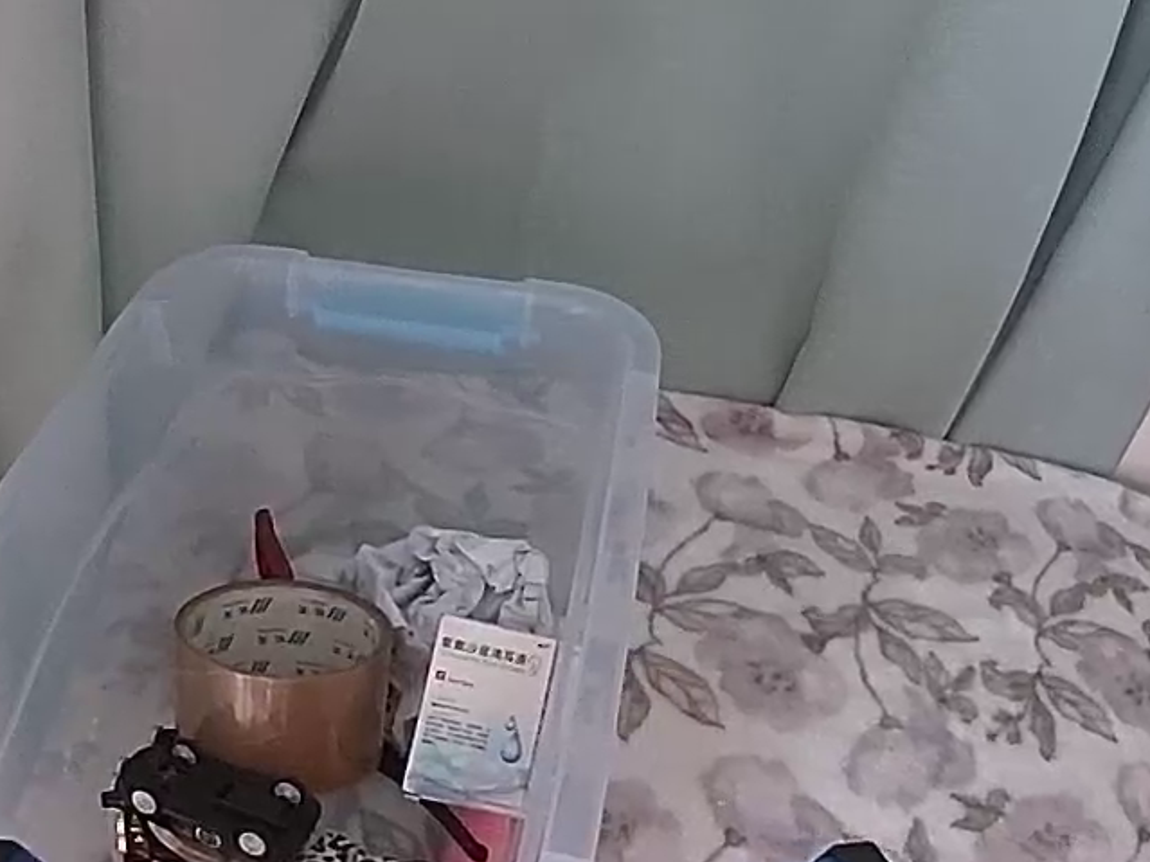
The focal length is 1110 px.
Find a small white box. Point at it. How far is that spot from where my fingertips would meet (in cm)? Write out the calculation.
Where the fingertips would meet: at (415, 846), depth ≈ 13.1 cm
Small white box: at (483, 711), depth ≈ 41.2 cm
Ahead = object depth − fingertip depth = 41.2 − 13.1 = 28.1 cm
Right of the fingertips ≈ 2.5 cm
Down from the fingertips ≈ 2.3 cm
Total distance = √(ahead² + right² + down²) = √(28.1² + 2.5² + 2.3²) = 28.3 cm
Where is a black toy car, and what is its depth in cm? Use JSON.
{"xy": [213, 814], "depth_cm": 38.3}
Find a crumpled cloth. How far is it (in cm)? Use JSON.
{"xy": [452, 571], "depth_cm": 46.0}
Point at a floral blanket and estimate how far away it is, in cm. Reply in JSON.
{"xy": [893, 765], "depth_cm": 46.7}
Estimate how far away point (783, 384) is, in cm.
59.9
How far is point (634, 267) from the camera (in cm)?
55.6
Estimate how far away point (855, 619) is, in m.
0.526
